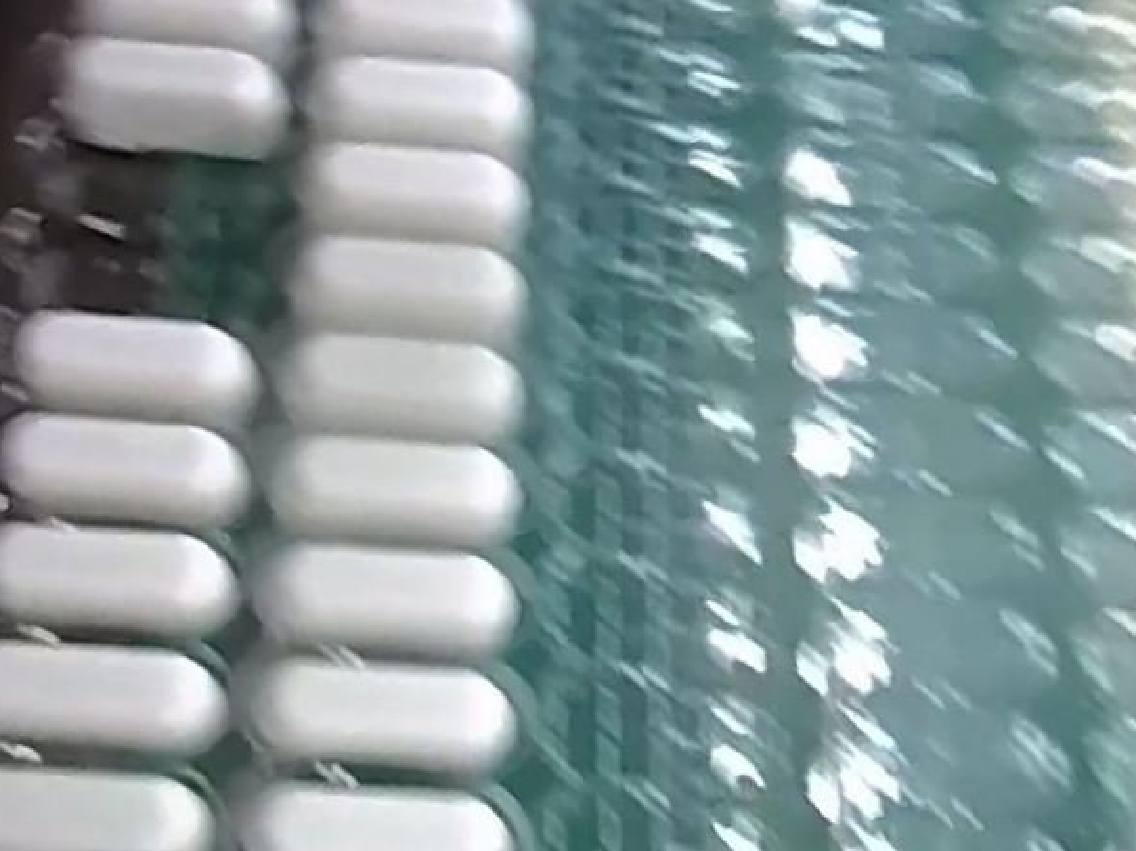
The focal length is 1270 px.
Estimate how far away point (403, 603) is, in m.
0.32
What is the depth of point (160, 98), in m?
0.38
